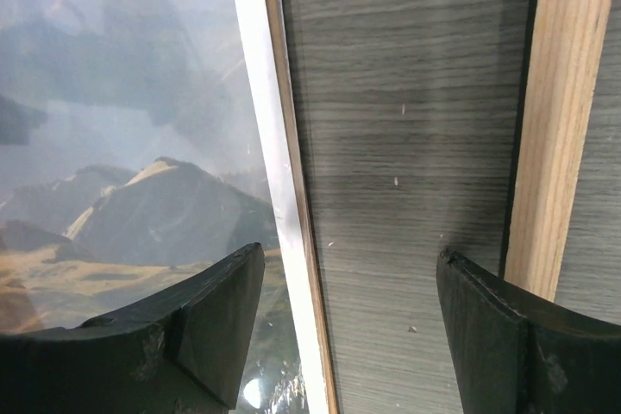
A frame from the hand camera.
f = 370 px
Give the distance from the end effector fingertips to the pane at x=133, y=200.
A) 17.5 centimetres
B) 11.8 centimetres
B
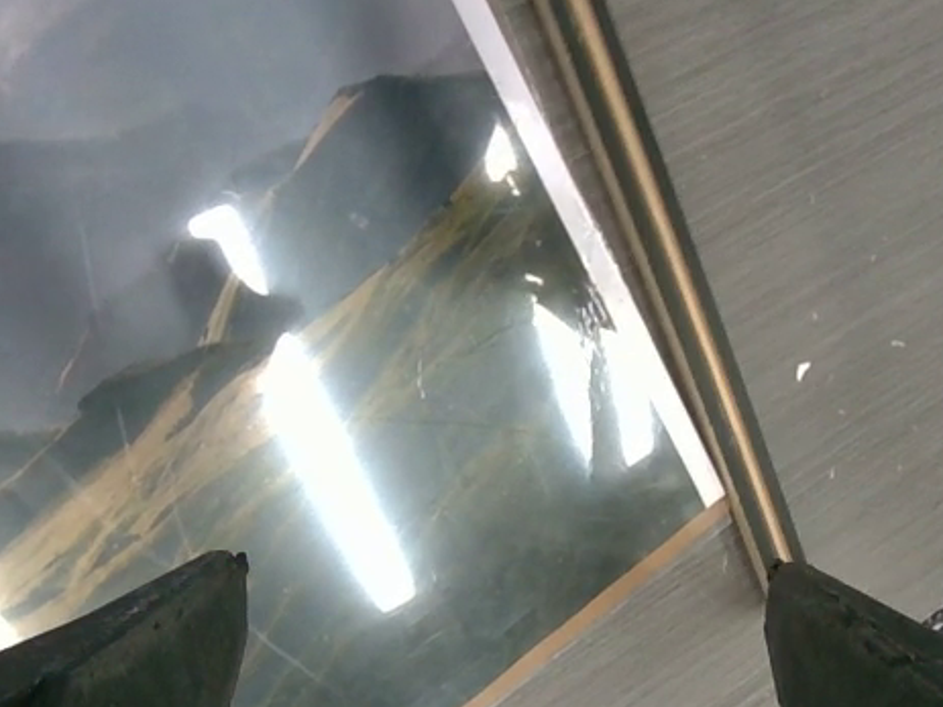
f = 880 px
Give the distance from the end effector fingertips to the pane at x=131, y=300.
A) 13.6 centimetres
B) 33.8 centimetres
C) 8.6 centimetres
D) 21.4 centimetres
D
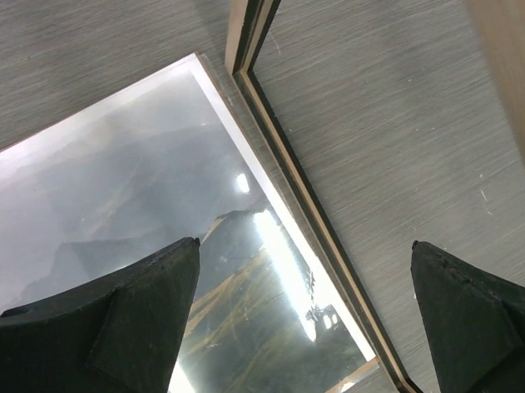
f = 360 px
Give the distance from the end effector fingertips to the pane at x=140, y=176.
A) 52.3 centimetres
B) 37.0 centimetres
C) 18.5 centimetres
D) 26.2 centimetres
D
